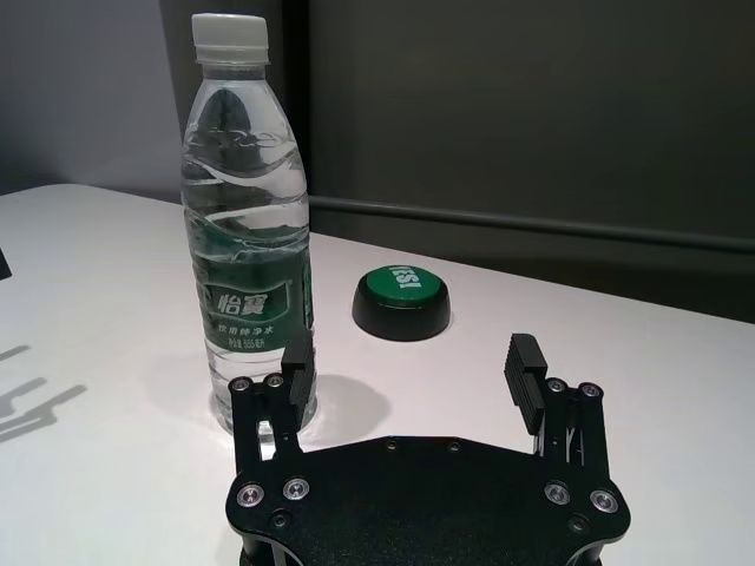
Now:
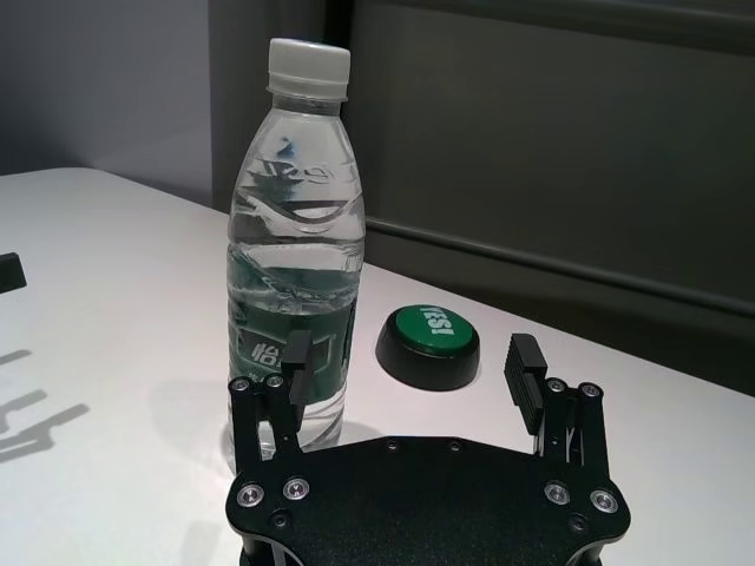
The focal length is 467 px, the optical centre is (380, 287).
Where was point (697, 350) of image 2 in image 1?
[679, 292]
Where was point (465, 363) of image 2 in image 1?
[436, 313]
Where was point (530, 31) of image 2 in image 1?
out of view
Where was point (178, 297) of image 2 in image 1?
[163, 287]
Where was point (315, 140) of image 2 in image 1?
[246, 104]
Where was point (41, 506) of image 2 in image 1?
[51, 470]
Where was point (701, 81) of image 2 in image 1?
[650, 28]
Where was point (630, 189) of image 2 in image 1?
[596, 142]
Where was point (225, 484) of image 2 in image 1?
[216, 436]
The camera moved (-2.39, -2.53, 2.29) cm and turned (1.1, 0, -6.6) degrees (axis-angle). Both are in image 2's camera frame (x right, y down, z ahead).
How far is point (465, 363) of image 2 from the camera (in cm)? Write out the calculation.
Match in image 1: (436, 313)
Lens distortion: small
Corrected for the turn = (436, 313) rotated by (-1.1, 0, 6.6) degrees = (432, 328)
Disparity in y = 328 - 363 = -35 px
Pixels from centre = 328 - 287 = 41 px
Depth = (focal length · move down - pixels from centre · move ahead) / disparity = (467 · (-2.53) - 41 · 2.29) / (-35) = (-1181.51 - 93.89) / (-35) = -1275.4 / (-35) = 36.4 cm
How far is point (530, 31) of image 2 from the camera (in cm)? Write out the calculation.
Match in image 1: out of view, so can't triangulate
Depth ≈ 72.7 cm
